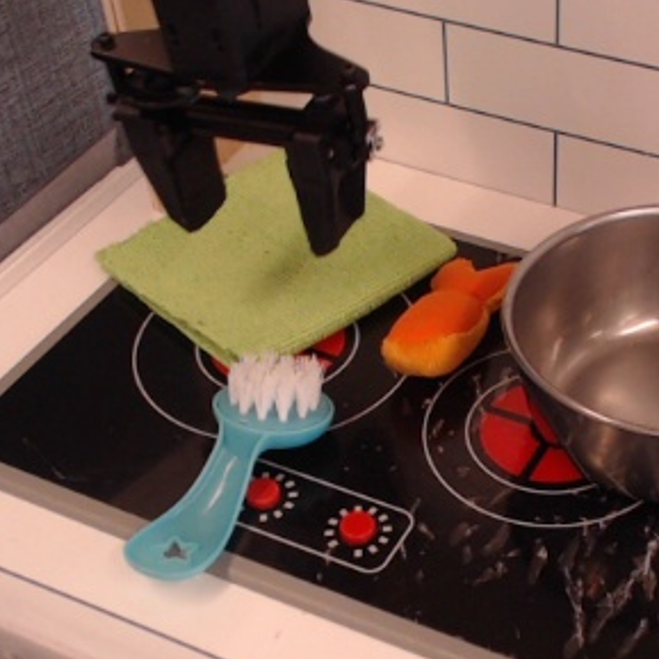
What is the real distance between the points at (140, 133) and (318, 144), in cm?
7.1
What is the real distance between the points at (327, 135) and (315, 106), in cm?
1.2
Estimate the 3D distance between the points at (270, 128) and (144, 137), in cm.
4.7
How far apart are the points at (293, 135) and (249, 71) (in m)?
0.023
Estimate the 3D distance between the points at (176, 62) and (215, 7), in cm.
3.0
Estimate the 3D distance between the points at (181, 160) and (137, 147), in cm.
1.8
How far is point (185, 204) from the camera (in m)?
0.492
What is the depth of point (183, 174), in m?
0.487
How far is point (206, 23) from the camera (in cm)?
42.4
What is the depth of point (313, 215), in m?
0.459
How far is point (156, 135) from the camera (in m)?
0.468
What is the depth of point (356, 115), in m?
0.438
